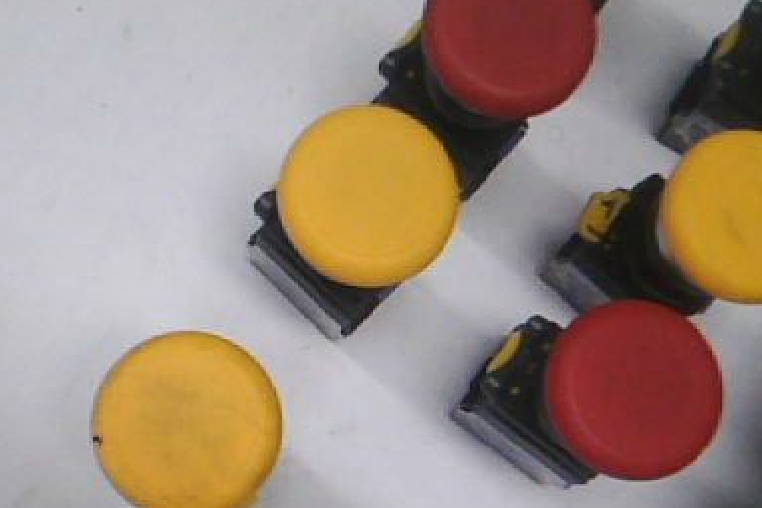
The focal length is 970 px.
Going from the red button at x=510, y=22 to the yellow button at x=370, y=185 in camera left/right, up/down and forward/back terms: 30 mm to the left, 36 mm down and 8 mm back.
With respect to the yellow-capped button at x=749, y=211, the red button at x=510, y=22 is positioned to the left in the frame.
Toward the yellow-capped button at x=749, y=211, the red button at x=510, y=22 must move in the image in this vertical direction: down.
